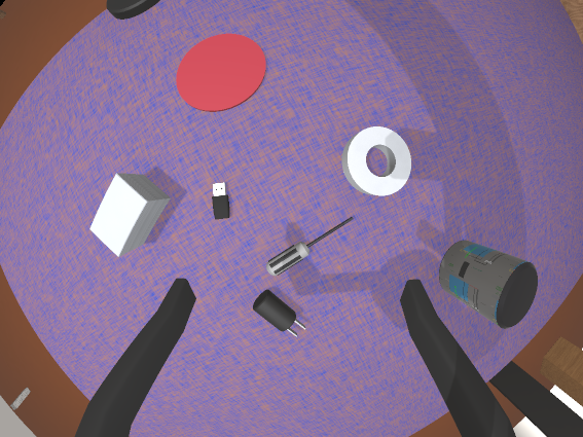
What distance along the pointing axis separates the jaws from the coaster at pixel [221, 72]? ~17.9 cm
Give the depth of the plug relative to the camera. ~23.2 cm
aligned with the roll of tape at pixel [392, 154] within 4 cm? no
